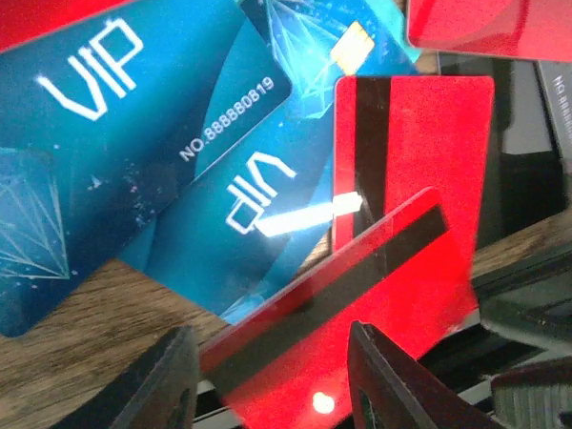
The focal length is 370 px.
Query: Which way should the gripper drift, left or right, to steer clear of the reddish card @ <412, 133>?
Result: Left
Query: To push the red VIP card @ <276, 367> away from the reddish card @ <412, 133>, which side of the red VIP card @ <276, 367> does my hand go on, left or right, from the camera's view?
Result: Right
